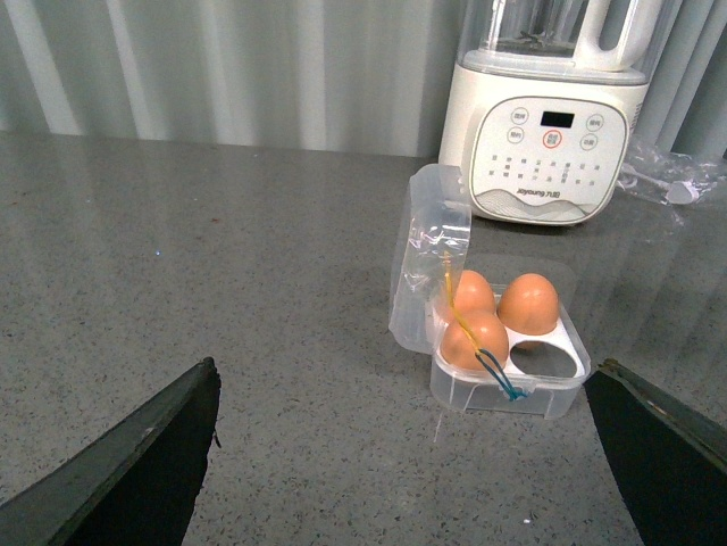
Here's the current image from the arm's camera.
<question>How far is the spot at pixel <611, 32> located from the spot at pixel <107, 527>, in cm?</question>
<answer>58.9</answer>
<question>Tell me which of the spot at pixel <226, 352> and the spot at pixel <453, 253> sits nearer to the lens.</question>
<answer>spot at pixel <453, 253></answer>
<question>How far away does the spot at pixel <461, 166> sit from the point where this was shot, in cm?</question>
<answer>51.1</answer>
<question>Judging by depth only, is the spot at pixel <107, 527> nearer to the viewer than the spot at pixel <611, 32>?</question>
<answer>Yes.</answer>
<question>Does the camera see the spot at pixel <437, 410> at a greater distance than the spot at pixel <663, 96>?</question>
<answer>No.</answer>
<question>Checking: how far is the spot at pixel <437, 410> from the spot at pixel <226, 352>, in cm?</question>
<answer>15.7</answer>
